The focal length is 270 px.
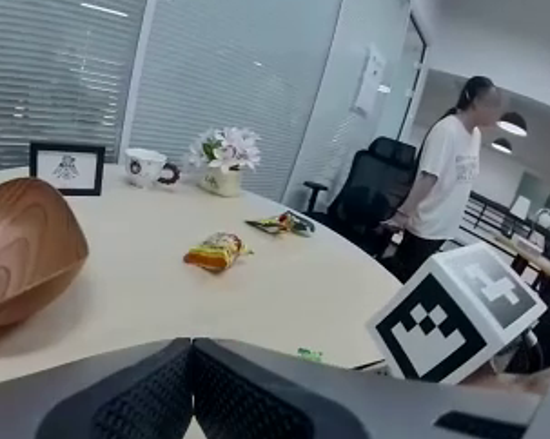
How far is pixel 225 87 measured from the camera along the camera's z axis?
3.483 feet

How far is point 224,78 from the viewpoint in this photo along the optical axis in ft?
3.39

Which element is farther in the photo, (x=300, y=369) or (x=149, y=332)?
(x=149, y=332)

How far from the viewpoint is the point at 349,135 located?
2119 millimetres

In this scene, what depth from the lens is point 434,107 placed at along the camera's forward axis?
10.750ft

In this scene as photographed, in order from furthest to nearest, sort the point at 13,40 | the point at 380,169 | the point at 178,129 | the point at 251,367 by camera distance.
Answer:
the point at 380,169, the point at 178,129, the point at 13,40, the point at 251,367

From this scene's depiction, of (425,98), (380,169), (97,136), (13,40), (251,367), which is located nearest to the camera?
(251,367)

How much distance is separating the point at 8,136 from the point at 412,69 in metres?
3.49

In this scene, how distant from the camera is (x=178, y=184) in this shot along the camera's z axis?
2.452ft

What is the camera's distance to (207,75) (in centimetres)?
96.7

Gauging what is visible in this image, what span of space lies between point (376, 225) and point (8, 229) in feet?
6.10

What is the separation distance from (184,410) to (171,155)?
3.410ft

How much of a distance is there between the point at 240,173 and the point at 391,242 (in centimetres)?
139.8

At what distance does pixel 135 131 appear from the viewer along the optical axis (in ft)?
2.77

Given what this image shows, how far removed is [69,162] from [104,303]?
1.124ft

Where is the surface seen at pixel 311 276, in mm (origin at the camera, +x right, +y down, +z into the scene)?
(68, 104, 512)

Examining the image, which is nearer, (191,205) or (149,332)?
(149,332)

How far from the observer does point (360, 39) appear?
1.70 m

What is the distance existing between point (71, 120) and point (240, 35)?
0.75m

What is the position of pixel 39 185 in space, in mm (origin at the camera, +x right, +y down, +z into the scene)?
(-305, -44, 270)

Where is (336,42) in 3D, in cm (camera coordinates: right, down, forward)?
(41.8, -103.5, 151.2)

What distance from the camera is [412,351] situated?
0.16 m

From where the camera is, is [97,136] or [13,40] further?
[97,136]
